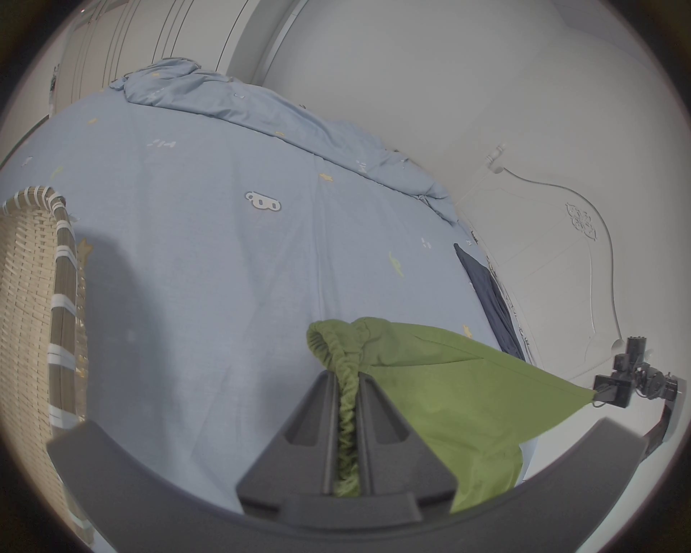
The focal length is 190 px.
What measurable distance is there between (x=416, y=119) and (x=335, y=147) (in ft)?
4.071

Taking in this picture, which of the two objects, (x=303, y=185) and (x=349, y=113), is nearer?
(x=303, y=185)

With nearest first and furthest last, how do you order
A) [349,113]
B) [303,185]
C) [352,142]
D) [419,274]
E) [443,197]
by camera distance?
[303,185], [419,274], [352,142], [443,197], [349,113]

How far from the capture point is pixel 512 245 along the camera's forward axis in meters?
0.778

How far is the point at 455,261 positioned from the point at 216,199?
2.017 ft

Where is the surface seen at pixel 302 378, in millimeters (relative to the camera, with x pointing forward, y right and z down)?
(147, -38, 88)

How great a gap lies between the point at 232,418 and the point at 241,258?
145 mm

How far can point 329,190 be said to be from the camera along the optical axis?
1.131ft

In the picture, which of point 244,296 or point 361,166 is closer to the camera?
point 244,296

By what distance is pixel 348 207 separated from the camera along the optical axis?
0.346 metres

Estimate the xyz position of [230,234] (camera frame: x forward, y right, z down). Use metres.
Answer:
(0.182, -0.127, -0.046)

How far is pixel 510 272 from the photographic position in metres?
0.771

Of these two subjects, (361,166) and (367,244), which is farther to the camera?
(361,166)

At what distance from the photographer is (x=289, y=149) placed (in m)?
0.368

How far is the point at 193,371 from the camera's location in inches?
4.09

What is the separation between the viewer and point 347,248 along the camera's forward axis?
0.275 meters

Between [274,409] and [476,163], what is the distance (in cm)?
163.1

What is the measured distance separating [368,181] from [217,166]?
39.3cm

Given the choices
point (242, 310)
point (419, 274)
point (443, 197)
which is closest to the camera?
point (242, 310)

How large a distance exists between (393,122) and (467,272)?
4.329 feet

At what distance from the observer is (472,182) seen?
1025mm

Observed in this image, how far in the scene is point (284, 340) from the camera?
6.17 inches

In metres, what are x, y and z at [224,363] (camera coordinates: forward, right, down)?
(0.120, -0.094, 0.067)
